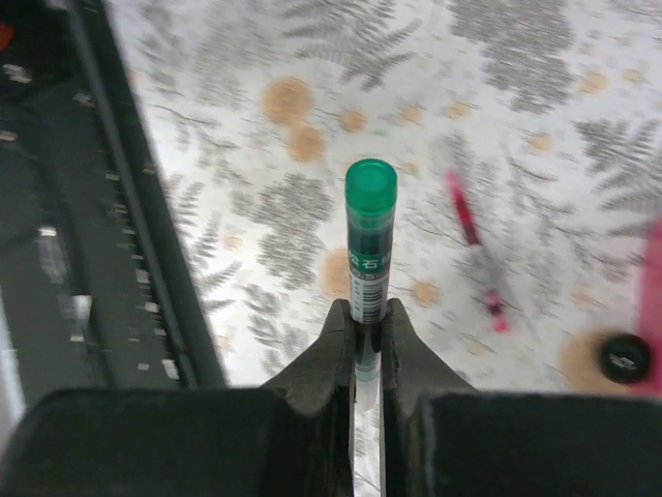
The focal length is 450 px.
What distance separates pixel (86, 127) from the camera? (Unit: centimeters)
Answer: Estimated at 38.9 cm.
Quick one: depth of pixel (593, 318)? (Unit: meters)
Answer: It's roughly 0.273 m from the lens.
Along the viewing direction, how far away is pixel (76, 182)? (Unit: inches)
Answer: About 15.0 in from the camera.
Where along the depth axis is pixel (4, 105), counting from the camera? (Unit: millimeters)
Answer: Around 411 mm.
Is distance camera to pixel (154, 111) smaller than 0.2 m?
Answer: No.
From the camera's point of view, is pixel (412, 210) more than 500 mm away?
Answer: No.
